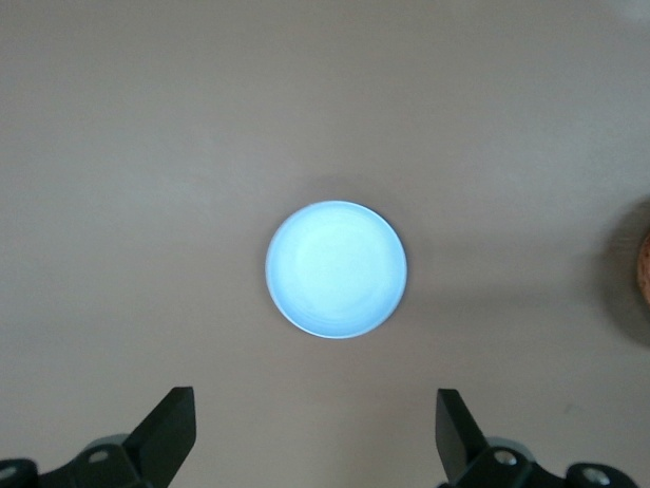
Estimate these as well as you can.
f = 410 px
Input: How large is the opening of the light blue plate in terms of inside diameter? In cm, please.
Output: Around 18.8 cm.
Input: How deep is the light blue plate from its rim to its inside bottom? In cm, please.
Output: Around 1.5 cm.
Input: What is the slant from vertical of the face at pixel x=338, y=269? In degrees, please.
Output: Around 89°.
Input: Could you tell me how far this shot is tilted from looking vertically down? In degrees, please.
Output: Around 5°.
